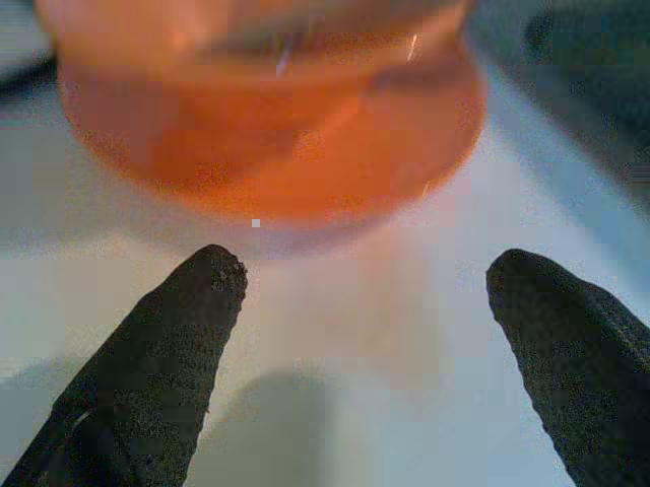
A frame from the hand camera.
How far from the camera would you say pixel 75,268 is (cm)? 15.2 cm
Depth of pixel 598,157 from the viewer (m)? 0.206 m
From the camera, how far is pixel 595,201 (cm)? 18.6 cm
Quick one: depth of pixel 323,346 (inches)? 5.3 in
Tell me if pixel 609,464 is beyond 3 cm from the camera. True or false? True
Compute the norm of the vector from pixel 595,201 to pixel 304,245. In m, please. 0.137 m
